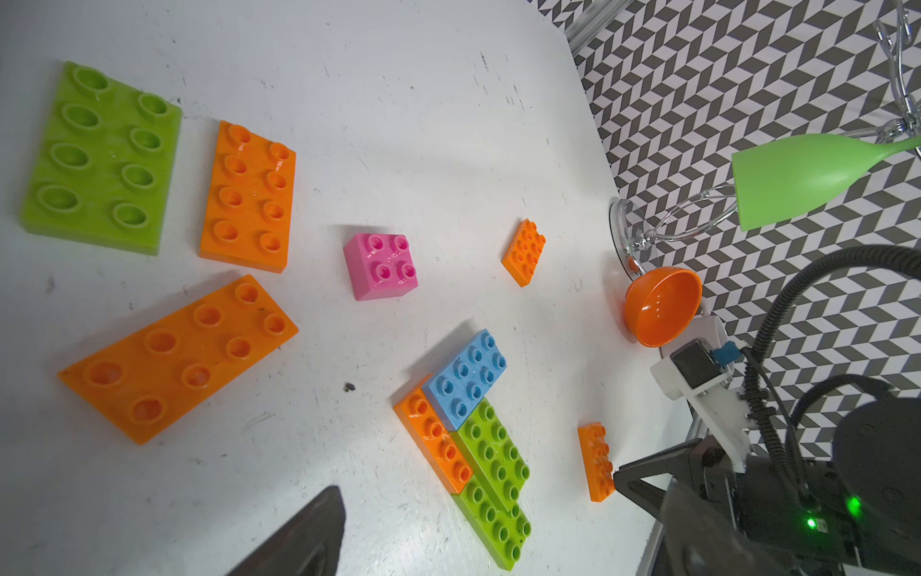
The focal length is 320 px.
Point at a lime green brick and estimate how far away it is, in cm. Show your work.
Location: (481, 438)
Endpoints: (468, 416), (518, 494)
Apparent size = √((518 − 468)² + (494 − 416)²) = 93 px
True size ≈ 6.2 cm
Distance from the camera = focal length × true size / apparent size = 320 × 6.2 / 93 = 21.3 cm
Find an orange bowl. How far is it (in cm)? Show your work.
Location: (663, 294)
Endpoints: (645, 274), (682, 330)
Apparent size = √((682 − 645)² + (330 − 274)²) = 67 px
True size ≈ 9.8 cm
Distance from the camera = focal length × true size / apparent size = 320 × 9.8 / 67 = 46.8 cm
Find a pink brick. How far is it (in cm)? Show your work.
Location: (382, 270)
Endpoints: (349, 272), (410, 257)
Apparent size = √((410 − 349)² + (272 − 257)²) = 63 px
True size ≈ 3.6 cm
Distance from the camera = focal length × true size / apparent size = 320 × 3.6 / 63 = 18.3 cm
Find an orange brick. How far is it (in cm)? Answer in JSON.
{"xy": [158, 373], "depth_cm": 11.8}
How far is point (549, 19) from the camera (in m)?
0.58
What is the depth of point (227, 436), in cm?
13.4
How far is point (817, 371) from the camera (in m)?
0.53
